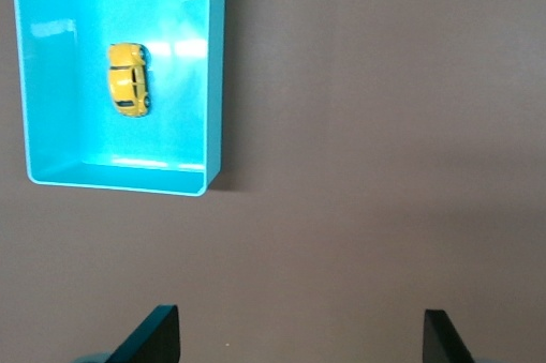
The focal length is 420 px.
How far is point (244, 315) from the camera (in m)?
0.693
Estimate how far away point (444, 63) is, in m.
0.607
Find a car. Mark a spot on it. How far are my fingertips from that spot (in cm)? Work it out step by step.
Where the fingertips would meet: at (302, 332), depth ~ 16.4 cm
Car: at (128, 88), depth ~ 59.1 cm
Forward = object depth - fingertip depth = 59.1 - 16.4 = 42.7 cm
Right of the fingertips ~ -27.6 cm
Down from the fingertips ~ -18.8 cm
Total distance = sqrt(forward**2 + right**2 + down**2) = sqrt(42.7**2 + (-27.6)**2 + (-18.8)**2) = 54.2 cm
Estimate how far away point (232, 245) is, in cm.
67.0
